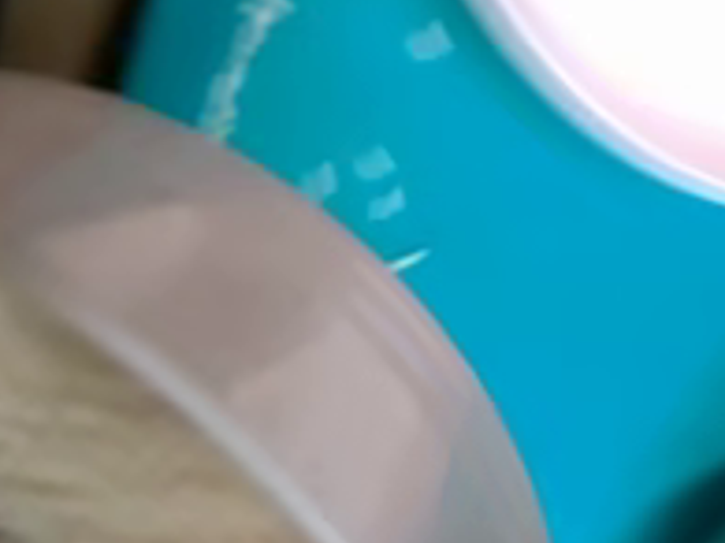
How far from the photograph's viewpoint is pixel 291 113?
21.3 cm

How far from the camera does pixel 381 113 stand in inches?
8.49

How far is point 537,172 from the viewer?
0.225 meters

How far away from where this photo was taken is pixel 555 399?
0.800 ft

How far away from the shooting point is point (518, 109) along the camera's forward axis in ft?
0.722

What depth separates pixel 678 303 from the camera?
241mm

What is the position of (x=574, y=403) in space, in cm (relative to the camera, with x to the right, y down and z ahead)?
(4.4, 2.7, 24.5)

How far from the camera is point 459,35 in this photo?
0.213m

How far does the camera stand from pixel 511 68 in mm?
217

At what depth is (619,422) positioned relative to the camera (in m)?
0.249

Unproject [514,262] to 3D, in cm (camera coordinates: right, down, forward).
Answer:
(3.0, -0.2, 23.1)
